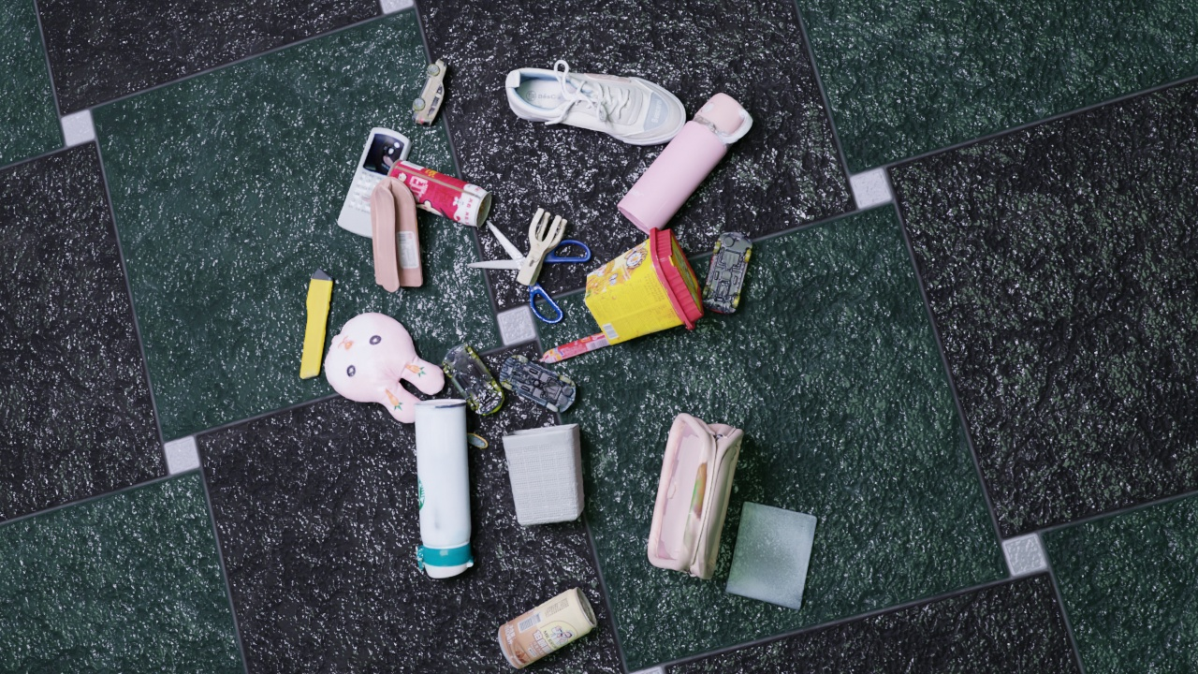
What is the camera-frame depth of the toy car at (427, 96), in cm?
116.9
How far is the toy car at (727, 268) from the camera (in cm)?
111.5
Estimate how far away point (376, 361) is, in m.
1.112
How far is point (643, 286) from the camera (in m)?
1.022
